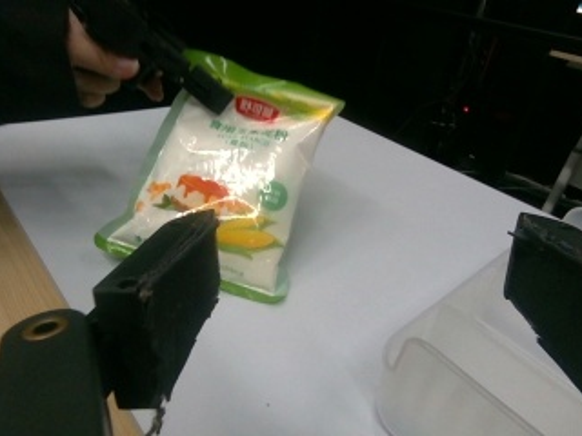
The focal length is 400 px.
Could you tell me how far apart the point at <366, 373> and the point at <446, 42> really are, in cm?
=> ~195.9 cm
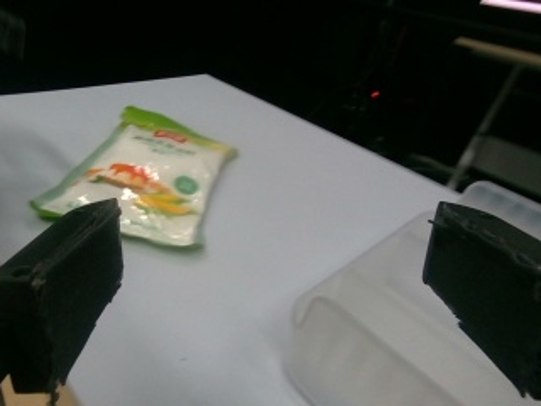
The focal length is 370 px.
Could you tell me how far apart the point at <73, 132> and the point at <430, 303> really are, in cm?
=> ~44.8 cm
